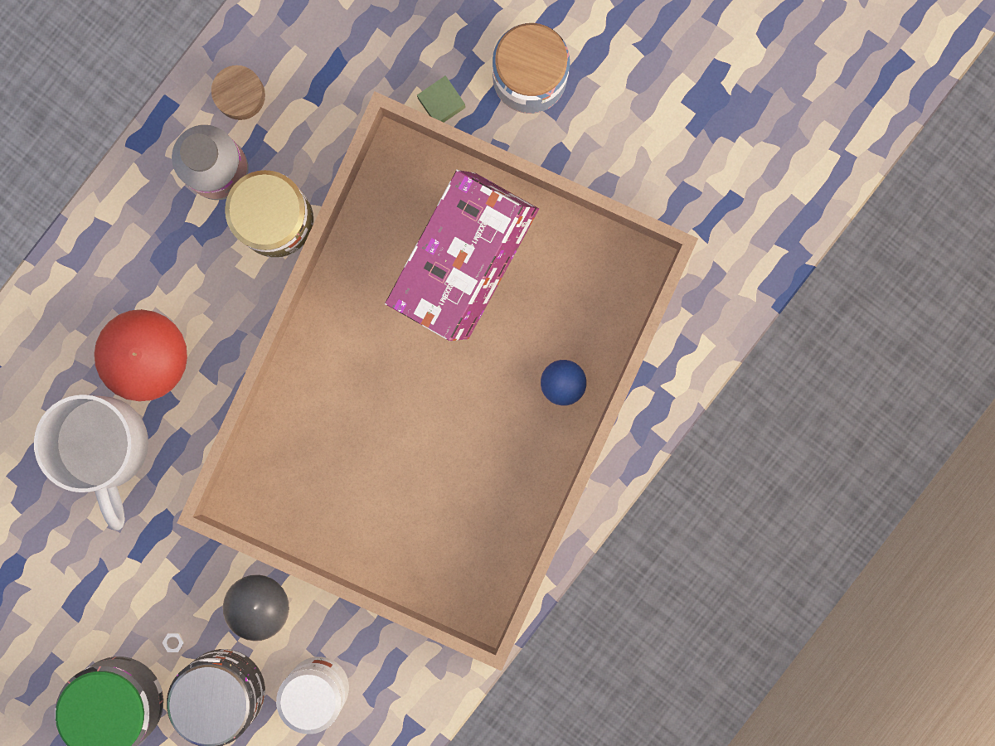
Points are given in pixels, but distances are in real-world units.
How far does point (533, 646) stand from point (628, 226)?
103.4cm

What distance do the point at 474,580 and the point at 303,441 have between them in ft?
0.627

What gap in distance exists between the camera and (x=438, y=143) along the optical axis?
2444 mm

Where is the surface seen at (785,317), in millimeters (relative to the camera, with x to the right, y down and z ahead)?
(345, -66, 3367)

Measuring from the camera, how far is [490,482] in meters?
2.439

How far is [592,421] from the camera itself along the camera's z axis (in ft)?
8.005

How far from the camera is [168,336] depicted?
2384mm

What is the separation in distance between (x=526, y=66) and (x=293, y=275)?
0.264 metres

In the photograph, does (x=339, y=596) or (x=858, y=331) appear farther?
(x=858, y=331)

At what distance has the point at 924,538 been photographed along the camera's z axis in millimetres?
3120

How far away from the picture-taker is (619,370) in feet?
8.007

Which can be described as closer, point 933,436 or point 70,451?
point 70,451

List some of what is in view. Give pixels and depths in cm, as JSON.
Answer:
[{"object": "block", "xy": [441, 100], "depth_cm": 241.8}, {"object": "can", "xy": [313, 695], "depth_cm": 230.5}]

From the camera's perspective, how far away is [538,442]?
244.0cm

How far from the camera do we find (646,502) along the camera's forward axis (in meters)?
3.363

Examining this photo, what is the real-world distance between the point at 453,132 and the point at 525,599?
0.398m

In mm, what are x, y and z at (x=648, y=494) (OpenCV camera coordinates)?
(181, 145, 3364)
